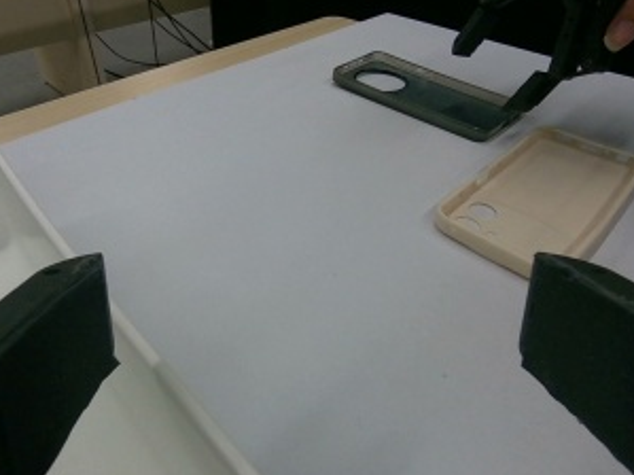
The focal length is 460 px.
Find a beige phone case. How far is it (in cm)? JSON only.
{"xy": [543, 202], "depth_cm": 31.2}
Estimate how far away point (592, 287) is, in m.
0.076
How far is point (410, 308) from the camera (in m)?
0.244
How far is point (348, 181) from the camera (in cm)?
33.1
